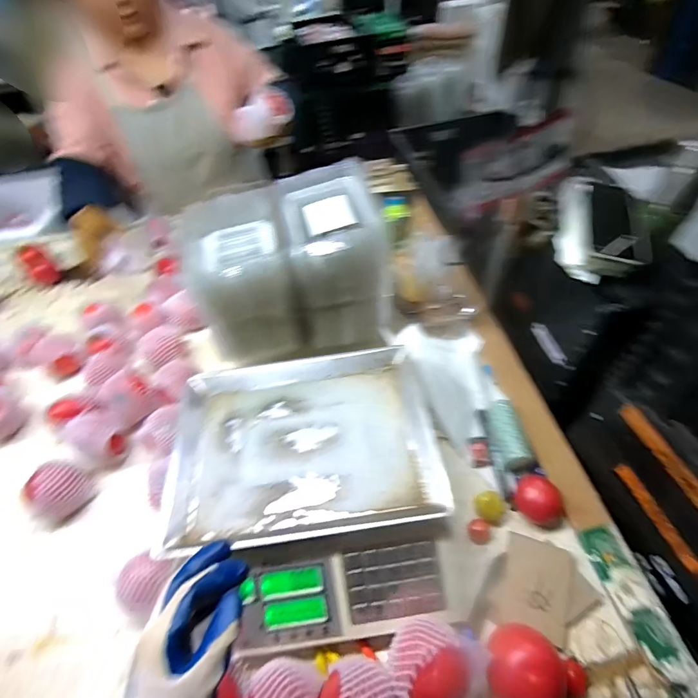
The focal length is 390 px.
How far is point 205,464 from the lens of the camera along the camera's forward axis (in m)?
0.53

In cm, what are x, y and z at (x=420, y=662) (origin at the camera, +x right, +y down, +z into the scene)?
(7.2, 31.3, 38.8)

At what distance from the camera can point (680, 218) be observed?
516 millimetres

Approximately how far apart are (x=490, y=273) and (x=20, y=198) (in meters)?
1.48

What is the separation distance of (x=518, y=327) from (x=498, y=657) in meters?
0.49

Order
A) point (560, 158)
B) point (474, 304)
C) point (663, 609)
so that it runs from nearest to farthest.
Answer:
1. point (663, 609)
2. point (560, 158)
3. point (474, 304)

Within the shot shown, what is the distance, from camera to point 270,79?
1020 mm

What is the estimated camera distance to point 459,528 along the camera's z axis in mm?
549

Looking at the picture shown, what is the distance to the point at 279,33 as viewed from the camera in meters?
2.24

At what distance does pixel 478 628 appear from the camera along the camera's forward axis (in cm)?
46.7

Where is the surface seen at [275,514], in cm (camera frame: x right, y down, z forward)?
(-9.0, 20.3, 47.6)

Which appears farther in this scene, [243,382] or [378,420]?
[243,382]

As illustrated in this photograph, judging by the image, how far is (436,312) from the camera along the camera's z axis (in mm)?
758

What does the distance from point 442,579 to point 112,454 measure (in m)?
0.54

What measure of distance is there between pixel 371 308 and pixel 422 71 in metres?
2.39

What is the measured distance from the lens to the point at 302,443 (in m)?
0.53

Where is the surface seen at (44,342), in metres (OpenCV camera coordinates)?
(-0.619, -0.014, 0.788)

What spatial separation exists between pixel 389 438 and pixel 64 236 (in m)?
1.06

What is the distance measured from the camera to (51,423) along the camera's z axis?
0.66 metres

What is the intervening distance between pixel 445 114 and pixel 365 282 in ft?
7.50

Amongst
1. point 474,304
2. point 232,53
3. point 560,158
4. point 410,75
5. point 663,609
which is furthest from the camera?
point 410,75

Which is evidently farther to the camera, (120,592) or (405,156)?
(405,156)

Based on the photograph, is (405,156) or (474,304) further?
(405,156)
